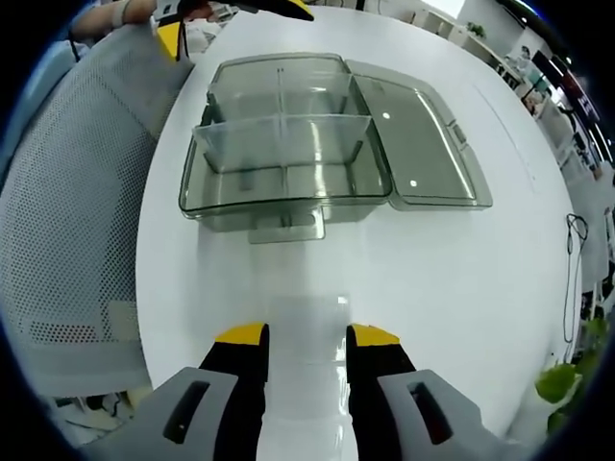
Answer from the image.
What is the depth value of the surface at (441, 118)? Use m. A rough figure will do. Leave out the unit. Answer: 0.15
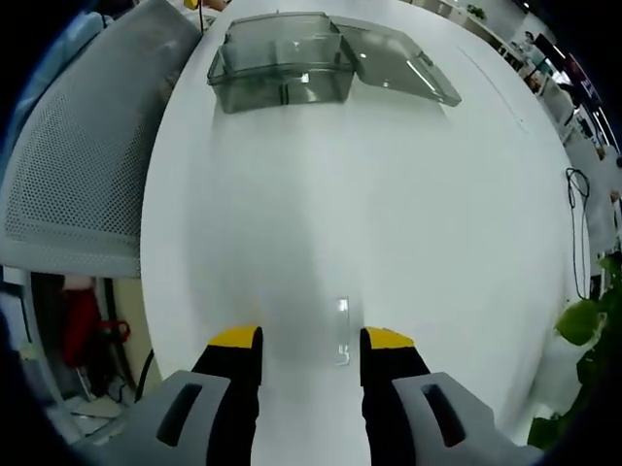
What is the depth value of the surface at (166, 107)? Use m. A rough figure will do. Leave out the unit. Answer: 0.16
